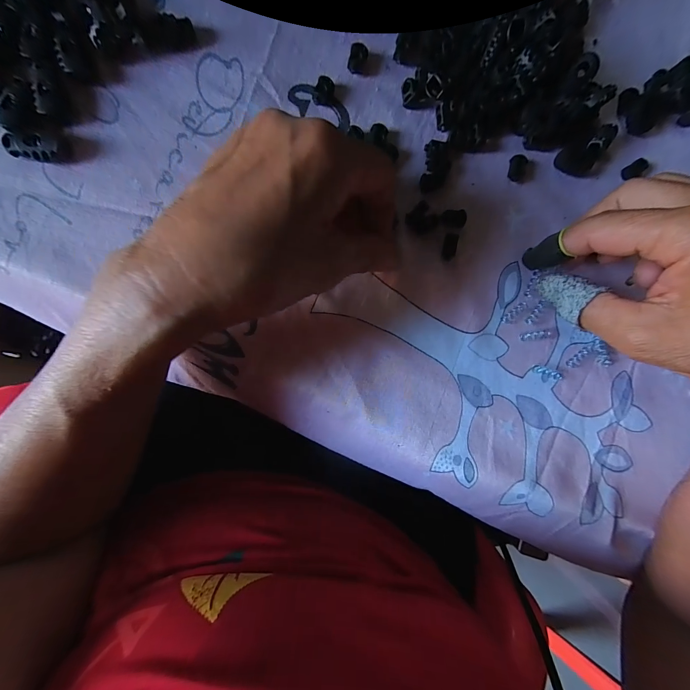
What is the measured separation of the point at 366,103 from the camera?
0.198 m

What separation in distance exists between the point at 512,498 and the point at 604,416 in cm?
8.6

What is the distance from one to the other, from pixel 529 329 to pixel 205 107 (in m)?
0.244

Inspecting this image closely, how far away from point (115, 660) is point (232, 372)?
0.132m

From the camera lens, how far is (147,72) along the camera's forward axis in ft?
0.600

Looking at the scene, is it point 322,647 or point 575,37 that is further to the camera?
point 575,37

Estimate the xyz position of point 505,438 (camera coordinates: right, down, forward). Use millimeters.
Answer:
(106, 62, 208)

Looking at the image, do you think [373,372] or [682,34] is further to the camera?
[682,34]

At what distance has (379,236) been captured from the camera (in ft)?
0.568

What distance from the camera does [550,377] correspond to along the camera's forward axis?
212 mm

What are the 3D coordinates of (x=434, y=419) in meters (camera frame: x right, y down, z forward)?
(0.058, 0.048, 0.203)

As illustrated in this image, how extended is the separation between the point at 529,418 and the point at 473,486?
0.058 meters

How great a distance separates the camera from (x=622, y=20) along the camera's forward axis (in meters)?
0.218

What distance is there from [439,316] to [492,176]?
0.099 metres

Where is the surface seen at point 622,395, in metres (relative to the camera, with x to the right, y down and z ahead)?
(0.190, 0.035, 0.215)

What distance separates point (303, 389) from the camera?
195 mm

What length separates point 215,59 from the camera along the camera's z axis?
186mm

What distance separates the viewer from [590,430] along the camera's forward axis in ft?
0.705

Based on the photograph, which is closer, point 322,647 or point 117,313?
point 117,313

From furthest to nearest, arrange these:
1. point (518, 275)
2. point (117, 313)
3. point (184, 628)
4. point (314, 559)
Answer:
point (518, 275) → point (314, 559) → point (184, 628) → point (117, 313)

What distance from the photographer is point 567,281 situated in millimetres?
183

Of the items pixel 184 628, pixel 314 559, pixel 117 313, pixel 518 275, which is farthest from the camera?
pixel 518 275

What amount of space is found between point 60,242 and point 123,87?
3.81 inches
